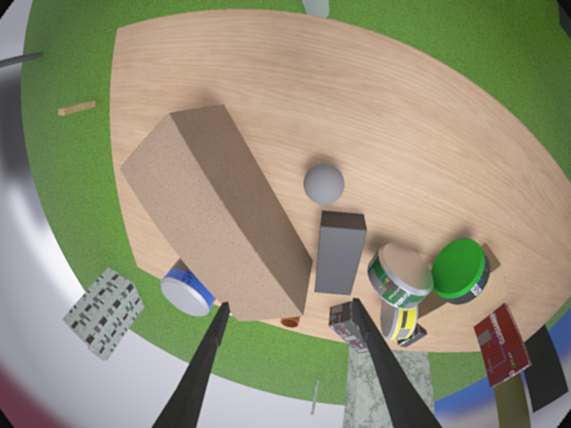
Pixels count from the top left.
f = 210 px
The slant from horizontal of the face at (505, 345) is 90°.
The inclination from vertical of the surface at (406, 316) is 46°.
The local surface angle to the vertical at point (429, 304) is 0°.
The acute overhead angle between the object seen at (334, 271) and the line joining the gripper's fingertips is 89°.
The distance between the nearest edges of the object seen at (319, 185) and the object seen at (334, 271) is 2.1 centimeters.
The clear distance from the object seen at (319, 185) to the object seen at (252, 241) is 4.2 centimeters.
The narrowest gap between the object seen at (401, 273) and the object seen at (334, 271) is 1.1 centimeters.
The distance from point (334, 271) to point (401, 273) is 8.4 centimeters.
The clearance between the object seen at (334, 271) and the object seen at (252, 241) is 0.7 centimeters.
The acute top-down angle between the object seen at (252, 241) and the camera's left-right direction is 62°.
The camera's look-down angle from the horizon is 58°.
